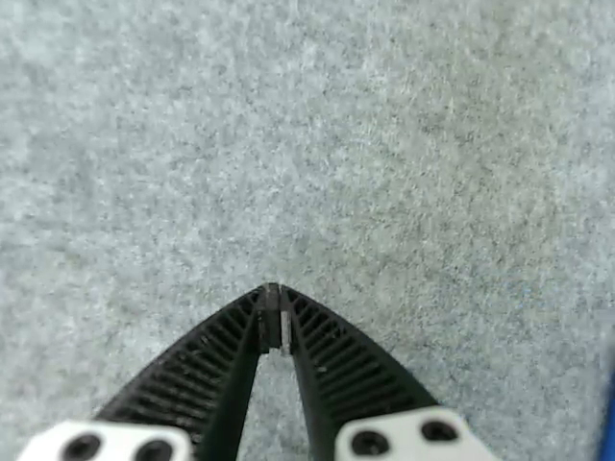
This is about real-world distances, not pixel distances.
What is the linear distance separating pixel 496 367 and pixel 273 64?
119mm

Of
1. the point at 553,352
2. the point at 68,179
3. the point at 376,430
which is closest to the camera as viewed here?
the point at 376,430

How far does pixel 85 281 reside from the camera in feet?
0.401

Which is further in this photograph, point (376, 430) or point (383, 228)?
point (383, 228)

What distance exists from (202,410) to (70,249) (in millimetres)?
66

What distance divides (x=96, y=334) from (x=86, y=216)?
0.034 meters

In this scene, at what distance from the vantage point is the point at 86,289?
123 millimetres

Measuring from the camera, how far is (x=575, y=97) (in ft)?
0.468

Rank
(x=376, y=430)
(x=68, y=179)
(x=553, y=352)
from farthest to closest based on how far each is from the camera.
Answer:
(x=553, y=352), (x=68, y=179), (x=376, y=430)

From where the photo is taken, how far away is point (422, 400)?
0.082m

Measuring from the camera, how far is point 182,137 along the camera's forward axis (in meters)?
0.124

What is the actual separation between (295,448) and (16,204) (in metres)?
0.107

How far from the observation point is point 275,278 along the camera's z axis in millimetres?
130

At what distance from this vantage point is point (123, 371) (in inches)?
4.97

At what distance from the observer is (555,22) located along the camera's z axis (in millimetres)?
139

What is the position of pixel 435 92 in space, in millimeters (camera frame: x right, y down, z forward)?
(43, -40, 135)

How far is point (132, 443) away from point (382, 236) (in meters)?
0.089

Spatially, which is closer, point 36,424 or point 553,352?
point 36,424

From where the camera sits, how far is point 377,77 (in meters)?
0.132

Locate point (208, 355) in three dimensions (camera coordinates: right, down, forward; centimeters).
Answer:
(-1.9, 2.9, 9.6)

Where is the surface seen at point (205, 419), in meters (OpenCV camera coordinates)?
(-0.016, 0.035, 0.079)

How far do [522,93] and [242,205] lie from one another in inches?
3.76

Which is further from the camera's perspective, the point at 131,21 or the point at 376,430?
the point at 131,21
